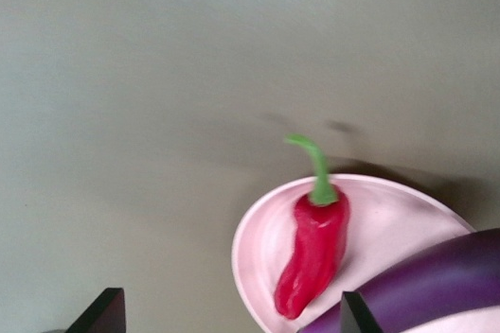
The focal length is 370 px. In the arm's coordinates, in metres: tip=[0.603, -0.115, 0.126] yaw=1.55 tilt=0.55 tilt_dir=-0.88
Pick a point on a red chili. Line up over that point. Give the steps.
Red chili: at (315, 246)
Spot straight below the gripper: (299, 215)
Error right in the image ≈ 0.012 m
Error up in the image ≈ -0.021 m
Image right, in the arm's axes = (cos(yaw), sin(yaw)) = (cos(1.55), sin(1.55)) = (0.021, 1.000)
Image up, in the arm's axes = (-sin(yaw), cos(yaw)) = (-1.000, 0.021)
Move = error right × image right + error up × image up = 0.012 × (0.021, 1.000) + (-0.021) × (-1.000, 0.021) = (0.021, 0.012) m
New position = tip + move = (0.603, -0.115) + (0.021, 0.012) = (0.624, -0.103) m
Length of the move = √(0.021² + 0.012²) = 0.024 m
Already lined up (within 0.02 m)? 0.024 ≥ 0.02, so no
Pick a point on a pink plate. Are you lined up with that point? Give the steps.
Pink plate: at (405, 218)
Spot straight below the gripper: (299, 215)
Error right in the image ≈ 0.063 m
Error up in the image ≈ -0.007 m
Image right, in the arm's axes = (cos(yaw), sin(yaw)) = (cos(1.55), sin(1.55)) = (0.021, 1.000)
Image up, in the arm's axes = (-sin(yaw), cos(yaw)) = (-1.000, 0.021)
Move = error right × image right + error up × image up = 0.063 × (0.021, 1.000) + (-0.007) × (-1.000, 0.021) = (0.008, 0.063) m
New position = tip + move = (0.603, -0.115) + (0.008, 0.063) = (0.611, -0.052) m
Length of the move = √(0.008² + 0.063²) = 0.064 m
Lined up (within 0.02 m)? 0.064 ≥ 0.02, so no
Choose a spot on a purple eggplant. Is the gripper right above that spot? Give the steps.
Purple eggplant: at (443, 288)
Spot straight below the gripper: (299, 215)
Error right in the image ≈ 0.088 m
Error up in the image ≈ -0.016 m
Image right, in the arm's axes = (cos(yaw), sin(yaw)) = (cos(1.55), sin(1.55)) = (0.021, 1.000)
Image up, in the arm's axes = (-sin(yaw), cos(yaw)) = (-1.000, 0.021)
Move = error right × image right + error up × image up = 0.088 × (0.021, 1.000) + (-0.016) × (-1.000, 0.021) = (0.018, 0.088) m
New position = tip + move = (0.603, -0.115) + (0.018, 0.088) = (0.621, -0.027) m
Length of the move = √(0.018² + 0.088²) = 0.090 m
Lined up (within 0.02 m)? 0.090 ≥ 0.02, so no
